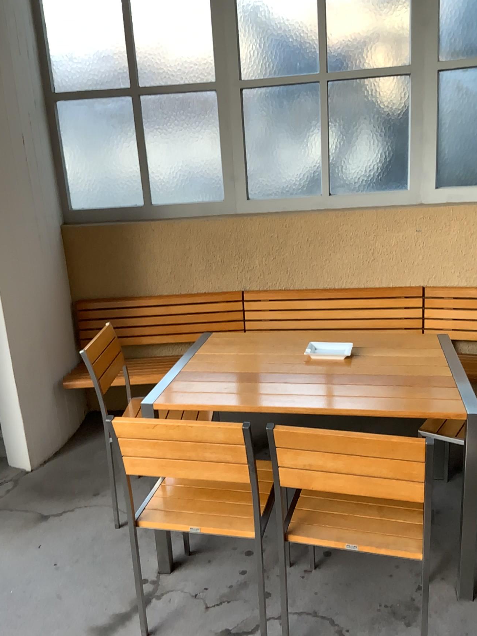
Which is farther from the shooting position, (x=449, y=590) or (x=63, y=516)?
(x=63, y=516)

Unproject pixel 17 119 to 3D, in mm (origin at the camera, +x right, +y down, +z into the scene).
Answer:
(-1177, -1055, 3142)

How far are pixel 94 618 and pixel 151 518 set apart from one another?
1.64ft

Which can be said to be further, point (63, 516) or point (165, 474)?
point (63, 516)

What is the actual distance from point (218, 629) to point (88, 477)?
4.32 ft

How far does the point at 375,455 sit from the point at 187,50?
2.84 m

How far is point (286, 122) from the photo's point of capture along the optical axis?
358cm

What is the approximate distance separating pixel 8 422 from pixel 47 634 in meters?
1.35

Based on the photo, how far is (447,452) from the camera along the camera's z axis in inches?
84.7

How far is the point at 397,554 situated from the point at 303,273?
2.12 metres

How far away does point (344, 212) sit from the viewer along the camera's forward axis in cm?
352

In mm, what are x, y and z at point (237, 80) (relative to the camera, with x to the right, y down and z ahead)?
(-6, -1423, 3534)

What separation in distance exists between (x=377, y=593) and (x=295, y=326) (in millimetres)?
1734

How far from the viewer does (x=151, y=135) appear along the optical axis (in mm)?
3678

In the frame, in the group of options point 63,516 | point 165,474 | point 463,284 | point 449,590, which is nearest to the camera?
point 165,474

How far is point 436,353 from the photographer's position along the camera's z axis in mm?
2486

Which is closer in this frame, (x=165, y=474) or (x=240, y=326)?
(x=165, y=474)

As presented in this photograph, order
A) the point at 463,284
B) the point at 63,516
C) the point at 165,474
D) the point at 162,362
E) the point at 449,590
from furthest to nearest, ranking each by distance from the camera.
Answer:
the point at 162,362 > the point at 463,284 > the point at 63,516 > the point at 449,590 > the point at 165,474

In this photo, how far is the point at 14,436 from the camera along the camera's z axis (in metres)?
3.19

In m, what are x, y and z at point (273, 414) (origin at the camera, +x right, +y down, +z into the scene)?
(0.12, 0.33, 2.04)

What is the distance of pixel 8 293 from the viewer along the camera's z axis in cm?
302

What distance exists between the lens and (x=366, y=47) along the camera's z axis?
11.1 feet

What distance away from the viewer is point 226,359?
2630 mm
